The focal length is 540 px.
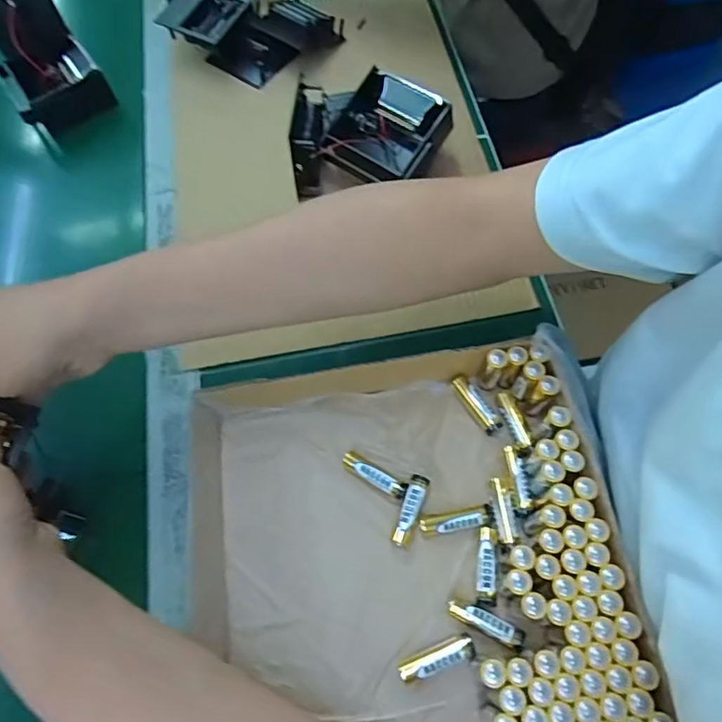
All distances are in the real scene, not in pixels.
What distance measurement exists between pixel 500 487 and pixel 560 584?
0.251 feet

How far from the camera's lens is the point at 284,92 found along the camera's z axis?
560 millimetres

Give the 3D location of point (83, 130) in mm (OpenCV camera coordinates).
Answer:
(-310, -256, 606)

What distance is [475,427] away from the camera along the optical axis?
40.4 cm

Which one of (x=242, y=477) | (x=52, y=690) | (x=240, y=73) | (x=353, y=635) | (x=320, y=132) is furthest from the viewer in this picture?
(x=240, y=73)

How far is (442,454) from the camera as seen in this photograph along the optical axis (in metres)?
0.400

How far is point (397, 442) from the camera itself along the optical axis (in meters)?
0.407

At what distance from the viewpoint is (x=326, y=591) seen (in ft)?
1.198

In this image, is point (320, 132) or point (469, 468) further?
point (320, 132)

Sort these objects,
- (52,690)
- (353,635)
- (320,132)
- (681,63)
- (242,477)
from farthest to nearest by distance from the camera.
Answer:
(681,63) > (320,132) > (242,477) > (353,635) > (52,690)

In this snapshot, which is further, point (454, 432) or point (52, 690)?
point (454, 432)

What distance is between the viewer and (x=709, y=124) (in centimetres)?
24.0

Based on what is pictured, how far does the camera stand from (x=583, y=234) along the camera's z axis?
0.288 metres

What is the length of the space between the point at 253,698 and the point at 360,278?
0.785 ft

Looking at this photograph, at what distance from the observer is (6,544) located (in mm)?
268

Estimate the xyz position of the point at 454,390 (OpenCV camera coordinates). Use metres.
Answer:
(0.071, 0.022, 0.415)

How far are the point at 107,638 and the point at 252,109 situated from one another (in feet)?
1.607

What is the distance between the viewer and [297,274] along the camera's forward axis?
0.330 metres

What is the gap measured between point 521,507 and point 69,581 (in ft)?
0.903

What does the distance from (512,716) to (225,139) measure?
20.47 inches

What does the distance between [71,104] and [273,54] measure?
0.730 ft

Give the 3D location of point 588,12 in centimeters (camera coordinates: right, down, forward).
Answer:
(30.3, -46.3, 72.2)

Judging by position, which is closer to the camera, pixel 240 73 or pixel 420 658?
pixel 420 658
